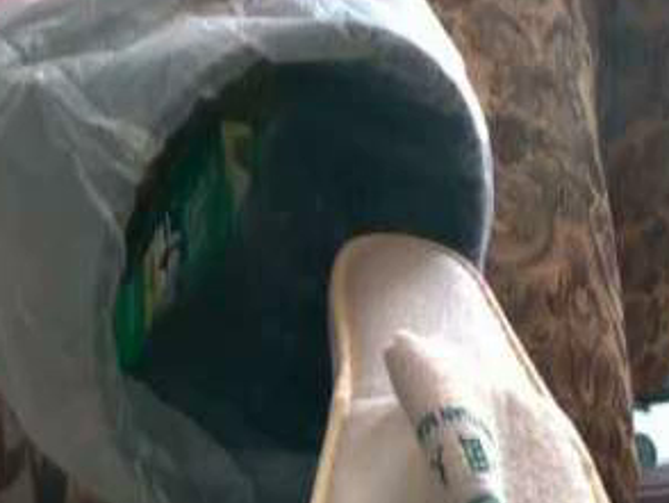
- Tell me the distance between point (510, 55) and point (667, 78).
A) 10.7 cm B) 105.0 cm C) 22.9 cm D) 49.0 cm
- D) 49.0 cm
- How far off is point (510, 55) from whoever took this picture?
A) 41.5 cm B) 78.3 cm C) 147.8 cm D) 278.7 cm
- B) 78.3 cm
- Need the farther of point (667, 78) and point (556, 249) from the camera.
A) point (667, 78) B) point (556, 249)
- A) point (667, 78)
